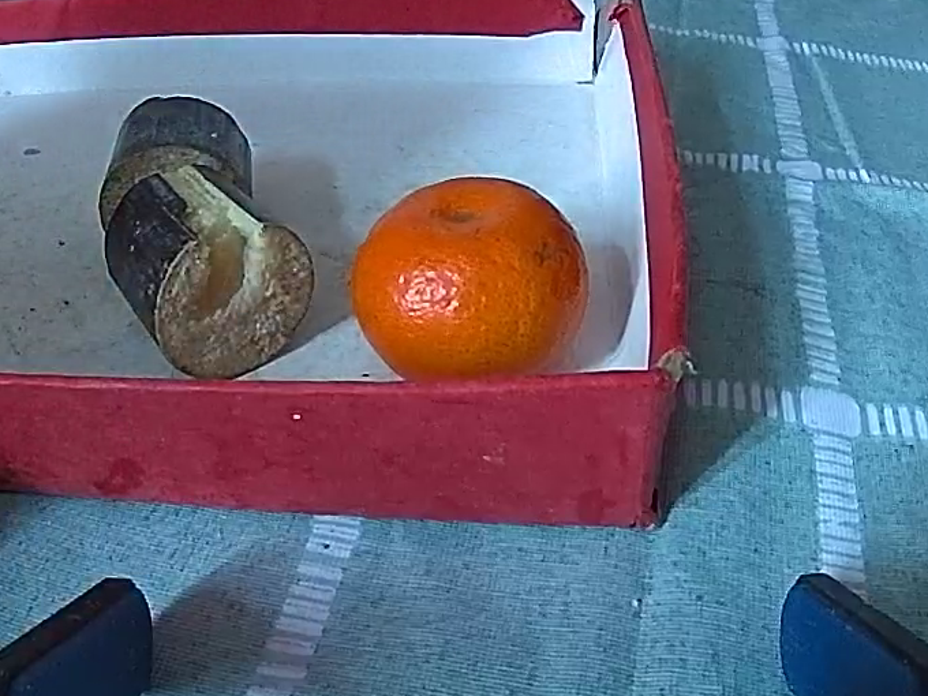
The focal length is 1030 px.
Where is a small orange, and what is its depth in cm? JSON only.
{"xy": [466, 280], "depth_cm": 18.4}
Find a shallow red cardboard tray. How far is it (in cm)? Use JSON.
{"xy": [375, 446], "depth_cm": 16.0}
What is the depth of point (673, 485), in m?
0.183
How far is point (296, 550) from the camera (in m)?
0.170
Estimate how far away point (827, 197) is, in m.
0.266
